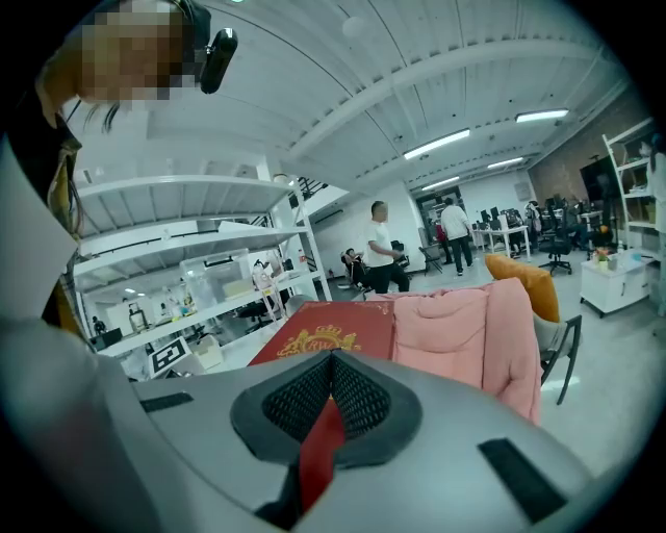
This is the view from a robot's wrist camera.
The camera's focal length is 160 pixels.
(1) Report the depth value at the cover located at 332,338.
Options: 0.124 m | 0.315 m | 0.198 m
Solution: 0.198 m
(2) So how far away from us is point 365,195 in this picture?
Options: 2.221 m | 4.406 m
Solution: 4.406 m
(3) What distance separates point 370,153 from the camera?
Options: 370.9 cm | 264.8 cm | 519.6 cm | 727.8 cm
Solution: 264.8 cm
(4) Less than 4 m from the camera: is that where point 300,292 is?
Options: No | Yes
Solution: Yes
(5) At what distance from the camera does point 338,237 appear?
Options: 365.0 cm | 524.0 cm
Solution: 524.0 cm
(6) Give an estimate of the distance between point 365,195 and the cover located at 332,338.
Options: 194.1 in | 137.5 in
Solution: 194.1 in
